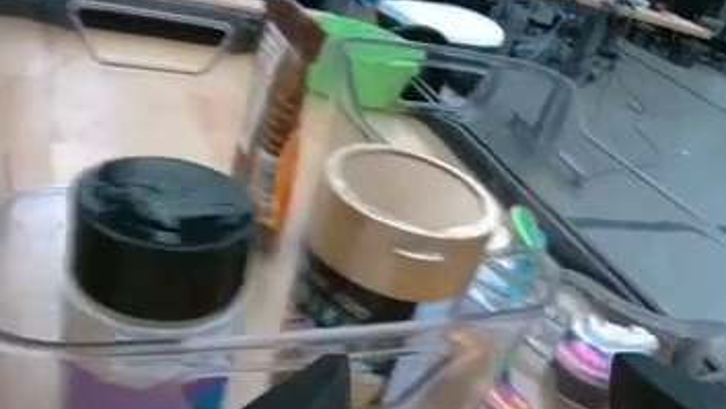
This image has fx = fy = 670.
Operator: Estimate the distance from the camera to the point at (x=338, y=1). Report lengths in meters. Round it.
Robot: 2.7
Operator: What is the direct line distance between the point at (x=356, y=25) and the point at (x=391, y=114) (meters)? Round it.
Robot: 0.1
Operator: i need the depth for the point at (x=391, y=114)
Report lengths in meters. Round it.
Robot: 0.6
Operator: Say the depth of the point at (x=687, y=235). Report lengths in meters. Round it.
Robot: 2.7
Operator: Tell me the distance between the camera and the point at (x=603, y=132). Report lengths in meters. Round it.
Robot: 3.6
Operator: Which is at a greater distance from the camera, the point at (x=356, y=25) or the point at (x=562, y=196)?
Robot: point at (x=562, y=196)
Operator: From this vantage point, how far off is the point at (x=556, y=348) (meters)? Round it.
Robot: 0.3
